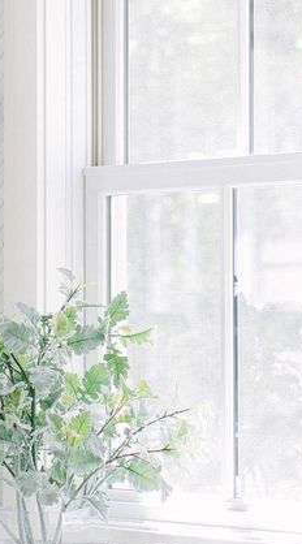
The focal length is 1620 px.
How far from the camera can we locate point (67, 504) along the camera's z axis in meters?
2.79

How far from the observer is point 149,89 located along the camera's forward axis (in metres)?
3.10

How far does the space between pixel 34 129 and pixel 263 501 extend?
0.83 m

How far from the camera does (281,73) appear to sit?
2.88 m

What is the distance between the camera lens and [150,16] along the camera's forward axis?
10.1ft

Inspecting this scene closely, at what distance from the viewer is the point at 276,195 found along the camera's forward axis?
2.87 meters

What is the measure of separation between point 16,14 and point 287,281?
2.54 ft

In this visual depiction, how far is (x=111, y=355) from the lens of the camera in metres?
2.81

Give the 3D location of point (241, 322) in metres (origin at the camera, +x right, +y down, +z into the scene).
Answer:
(0.16, 0.09, 2.91)

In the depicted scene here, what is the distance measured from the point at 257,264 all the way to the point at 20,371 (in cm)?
46

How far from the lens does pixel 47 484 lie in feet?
9.08

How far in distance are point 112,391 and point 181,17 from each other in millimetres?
708

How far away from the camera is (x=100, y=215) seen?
3.14 m

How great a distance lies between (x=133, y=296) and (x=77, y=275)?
5.1 inches

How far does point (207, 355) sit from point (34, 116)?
576mm

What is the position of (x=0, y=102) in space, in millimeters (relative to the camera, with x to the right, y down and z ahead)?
(-297, -335, 3196)

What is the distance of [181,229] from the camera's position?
9.88 ft

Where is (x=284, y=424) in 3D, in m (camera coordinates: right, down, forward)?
(0.23, 0.27, 2.85)
